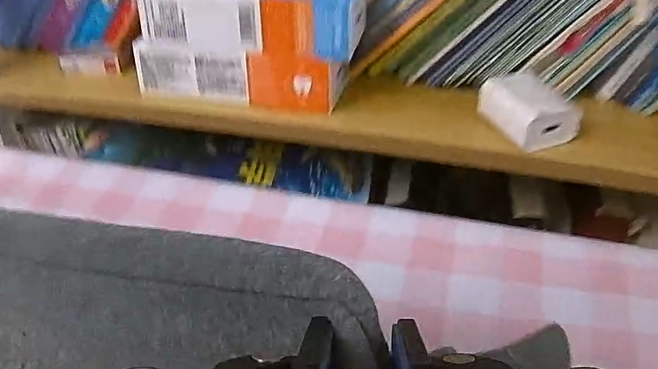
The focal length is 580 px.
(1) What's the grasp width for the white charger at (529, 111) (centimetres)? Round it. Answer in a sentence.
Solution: The width of the white charger at (529, 111) is 6 cm.
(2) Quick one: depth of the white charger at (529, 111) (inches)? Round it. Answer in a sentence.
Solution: From where the picture was taken, the white charger at (529, 111) is about 13 in away.
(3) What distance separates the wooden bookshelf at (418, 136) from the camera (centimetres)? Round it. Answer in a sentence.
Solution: Looking through the camera, the wooden bookshelf at (418, 136) is about 35 cm away.
